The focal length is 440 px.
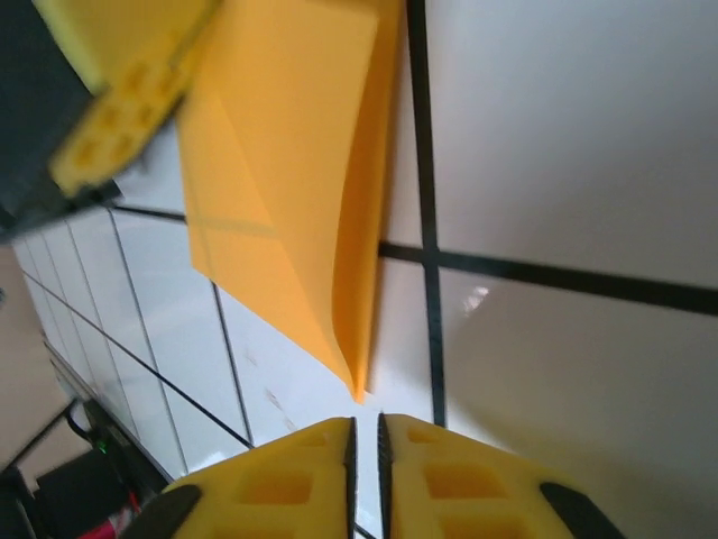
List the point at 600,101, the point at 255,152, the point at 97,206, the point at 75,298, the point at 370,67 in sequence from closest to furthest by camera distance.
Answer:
the point at 600,101 < the point at 370,67 < the point at 255,152 < the point at 97,206 < the point at 75,298

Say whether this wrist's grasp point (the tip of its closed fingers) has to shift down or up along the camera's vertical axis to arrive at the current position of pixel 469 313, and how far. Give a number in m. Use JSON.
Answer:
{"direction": "up", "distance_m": 0.026}

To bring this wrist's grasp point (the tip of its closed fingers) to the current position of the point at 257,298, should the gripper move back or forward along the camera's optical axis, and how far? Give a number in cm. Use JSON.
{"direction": "forward", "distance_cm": 5.3}

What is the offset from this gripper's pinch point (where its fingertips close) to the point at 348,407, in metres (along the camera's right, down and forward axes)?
(-0.005, 0.004, 0.036)

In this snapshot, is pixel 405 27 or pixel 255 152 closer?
pixel 405 27

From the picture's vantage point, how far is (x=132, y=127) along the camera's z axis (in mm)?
119

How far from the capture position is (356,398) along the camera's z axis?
12.2 cm

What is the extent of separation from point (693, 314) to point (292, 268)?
0.09 metres

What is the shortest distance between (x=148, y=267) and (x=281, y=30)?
15.1 centimetres

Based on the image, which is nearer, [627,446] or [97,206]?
[627,446]

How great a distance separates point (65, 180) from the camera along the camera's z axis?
0.11 meters

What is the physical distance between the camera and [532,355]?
3.23 inches

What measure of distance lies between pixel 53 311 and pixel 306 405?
1.469 ft

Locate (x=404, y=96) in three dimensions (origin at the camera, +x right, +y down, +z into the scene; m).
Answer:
(0.009, -0.034, 0.084)

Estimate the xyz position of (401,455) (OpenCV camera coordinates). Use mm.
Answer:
(7, 30, 73)

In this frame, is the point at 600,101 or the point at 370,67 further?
the point at 370,67

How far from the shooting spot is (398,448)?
75mm

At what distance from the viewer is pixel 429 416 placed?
0.11 m

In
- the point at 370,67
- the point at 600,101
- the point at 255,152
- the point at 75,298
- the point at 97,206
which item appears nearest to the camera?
the point at 600,101

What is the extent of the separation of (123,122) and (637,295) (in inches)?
4.72

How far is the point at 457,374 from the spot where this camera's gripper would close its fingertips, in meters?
0.02

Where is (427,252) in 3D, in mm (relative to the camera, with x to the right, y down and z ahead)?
(14, -5, 92)

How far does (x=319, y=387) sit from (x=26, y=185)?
9.2 centimetres

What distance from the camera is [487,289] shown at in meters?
0.08

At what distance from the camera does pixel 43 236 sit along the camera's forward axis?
0.38 metres

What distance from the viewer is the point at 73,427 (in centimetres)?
44.6

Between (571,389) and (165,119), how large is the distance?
14.8cm
